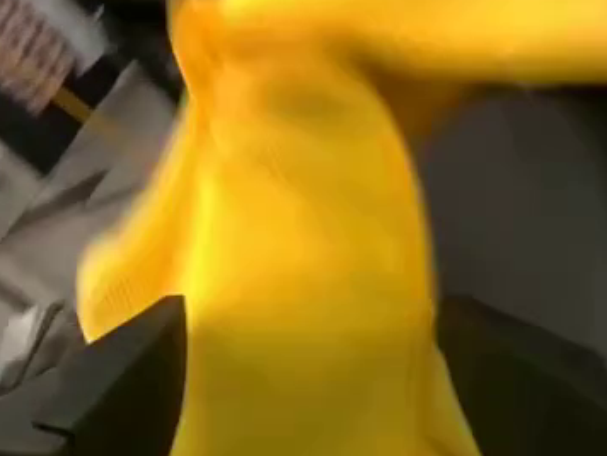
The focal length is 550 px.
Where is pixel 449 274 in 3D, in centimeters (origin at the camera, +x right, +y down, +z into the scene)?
(11.9, 3.8, 46.2)

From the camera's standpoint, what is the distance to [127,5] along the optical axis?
0.201 metres

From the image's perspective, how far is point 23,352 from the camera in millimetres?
2502

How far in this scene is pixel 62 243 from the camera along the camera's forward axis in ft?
11.766

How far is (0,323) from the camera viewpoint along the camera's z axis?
10.090 ft

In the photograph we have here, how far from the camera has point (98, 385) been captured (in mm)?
66

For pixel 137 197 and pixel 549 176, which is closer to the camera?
pixel 549 176

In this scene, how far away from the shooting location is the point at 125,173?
3.796m

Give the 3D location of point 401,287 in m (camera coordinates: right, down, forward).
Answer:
(0.021, 0.013, 0.119)

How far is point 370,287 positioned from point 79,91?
5.645 m

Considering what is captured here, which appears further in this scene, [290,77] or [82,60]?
[82,60]

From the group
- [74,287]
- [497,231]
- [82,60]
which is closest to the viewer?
[497,231]

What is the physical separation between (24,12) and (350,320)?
568.5 centimetres

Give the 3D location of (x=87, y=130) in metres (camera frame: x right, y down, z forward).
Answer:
(-2.085, -0.935, 5.206)

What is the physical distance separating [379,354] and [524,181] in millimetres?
408

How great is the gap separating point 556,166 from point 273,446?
1.393 ft

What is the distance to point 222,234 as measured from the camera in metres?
0.120

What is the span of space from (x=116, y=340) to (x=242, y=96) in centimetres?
6.5

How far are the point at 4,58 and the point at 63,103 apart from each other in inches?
24.10

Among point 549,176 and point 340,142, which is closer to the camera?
point 340,142

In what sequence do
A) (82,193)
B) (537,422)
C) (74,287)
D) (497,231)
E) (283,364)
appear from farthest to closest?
(82,193)
(74,287)
(497,231)
(283,364)
(537,422)

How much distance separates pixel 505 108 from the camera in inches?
22.20

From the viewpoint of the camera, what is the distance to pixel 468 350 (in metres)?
0.098
